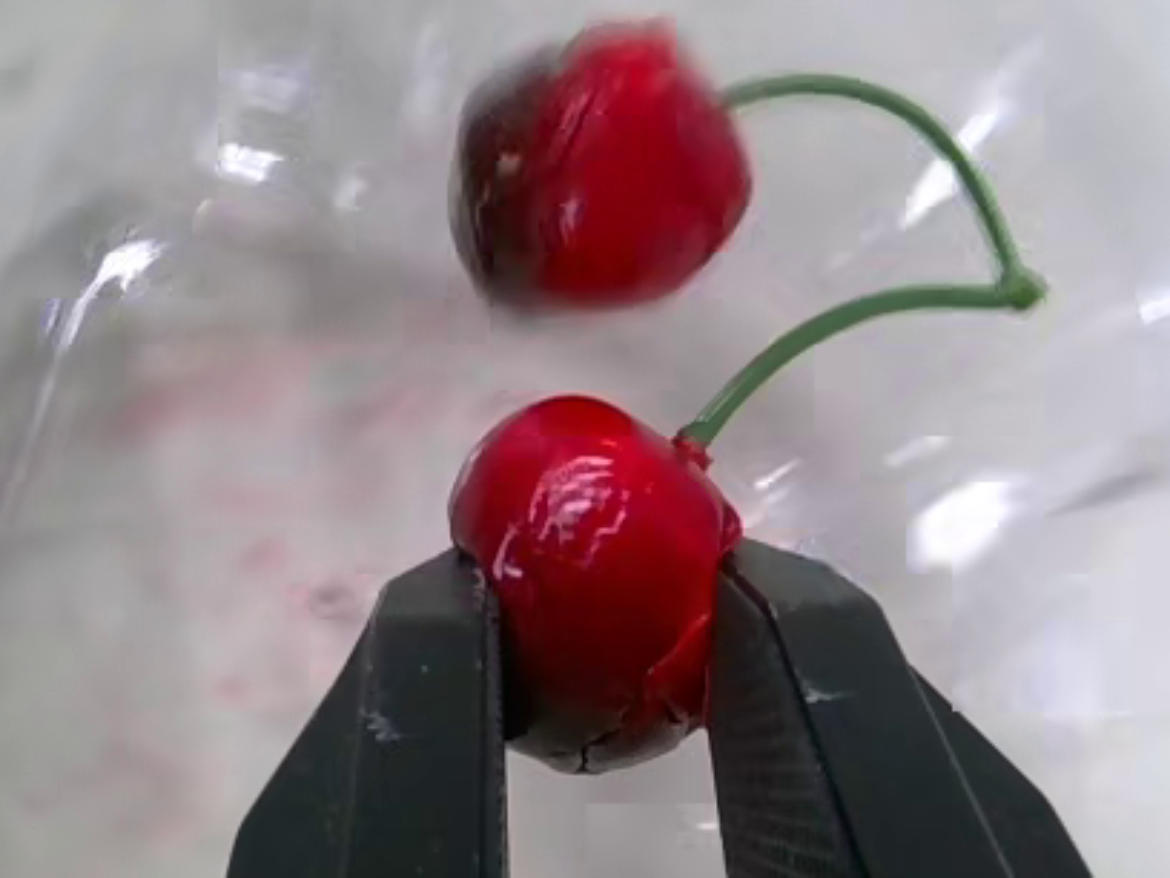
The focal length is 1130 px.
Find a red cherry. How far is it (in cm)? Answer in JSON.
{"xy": [597, 526], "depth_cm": 8.9}
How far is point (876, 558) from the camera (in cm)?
18.2
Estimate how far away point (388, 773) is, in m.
0.066
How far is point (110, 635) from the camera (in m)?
0.166
